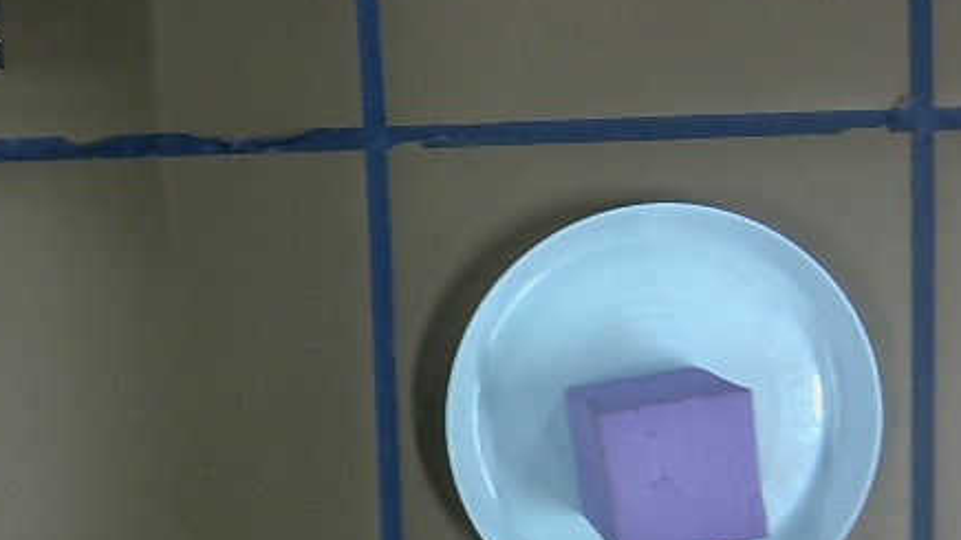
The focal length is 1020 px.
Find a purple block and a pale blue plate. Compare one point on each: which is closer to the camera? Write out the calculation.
Purple block: pixel (664, 461), depth ≈ 40.3 cm
Pale blue plate: pixel (534, 362), depth ≈ 45.2 cm
Comparison: 40.3 < 45.2
Closer to the camera: purple block
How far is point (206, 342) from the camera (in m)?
0.458
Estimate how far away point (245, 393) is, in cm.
46.0
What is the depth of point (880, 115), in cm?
44.6
